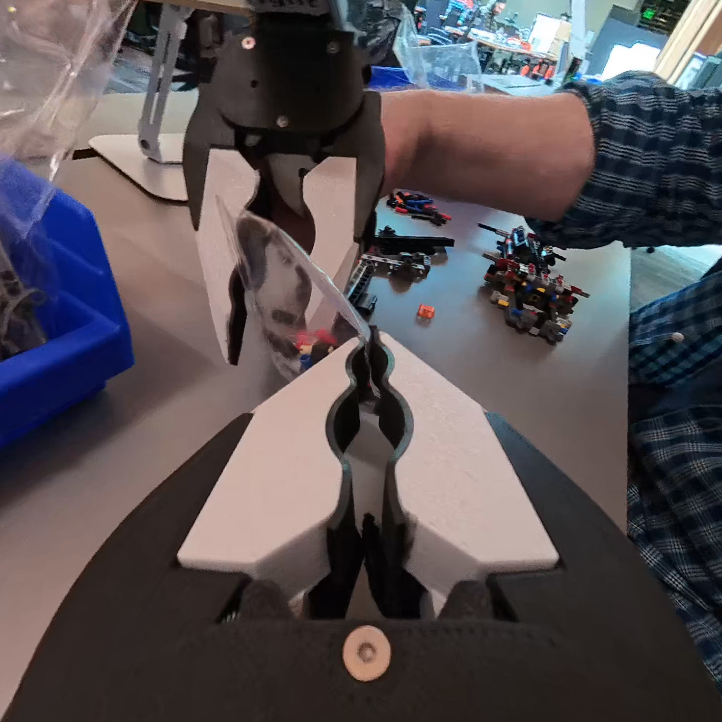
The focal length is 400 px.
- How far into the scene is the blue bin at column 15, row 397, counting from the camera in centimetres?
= 16.5
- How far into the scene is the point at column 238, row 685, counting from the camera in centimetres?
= 4.5
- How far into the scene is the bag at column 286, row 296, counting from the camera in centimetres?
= 15.1
